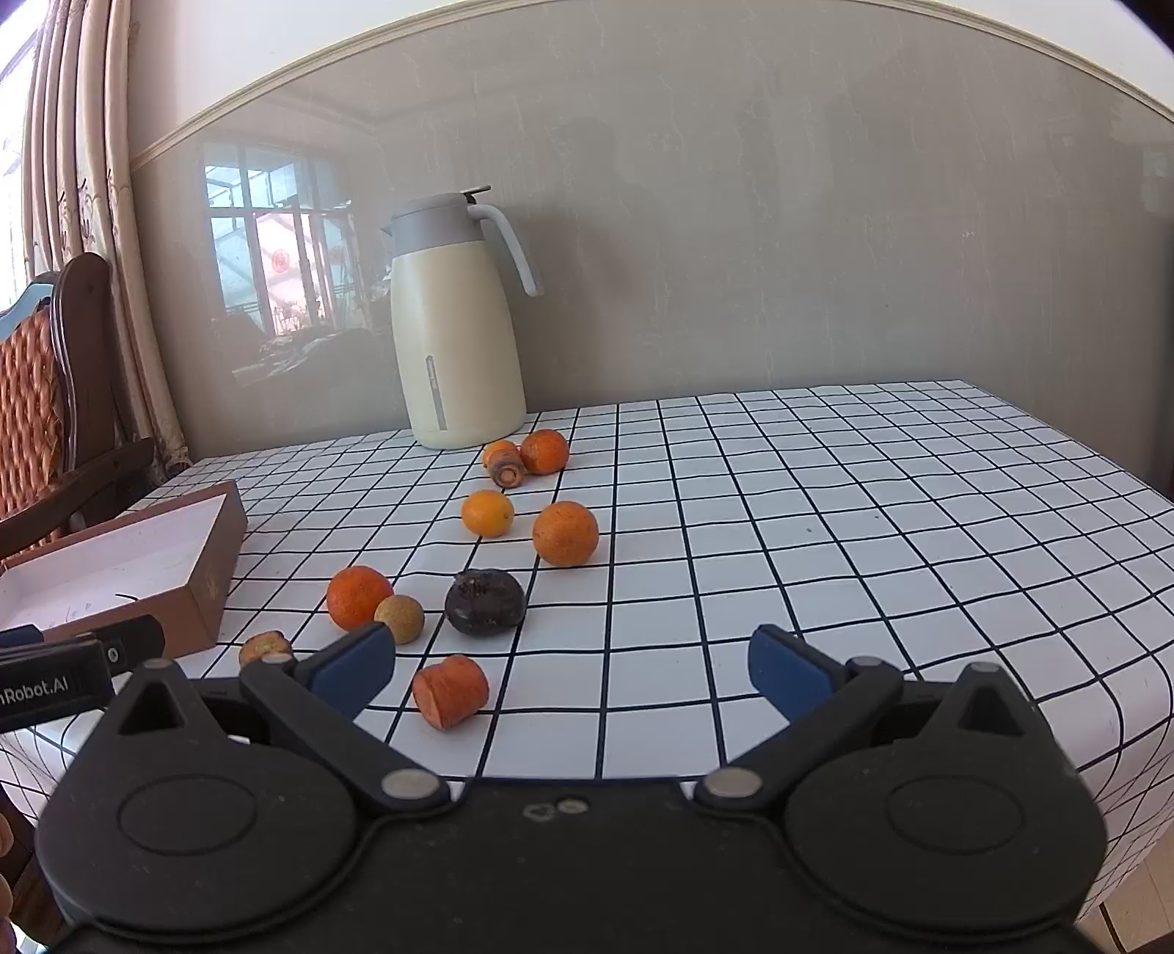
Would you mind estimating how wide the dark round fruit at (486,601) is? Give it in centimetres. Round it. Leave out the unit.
4

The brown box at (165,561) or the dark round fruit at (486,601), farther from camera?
brown box

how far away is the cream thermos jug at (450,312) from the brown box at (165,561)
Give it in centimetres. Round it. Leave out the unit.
38

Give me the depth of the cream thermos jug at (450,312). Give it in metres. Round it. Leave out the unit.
0.53

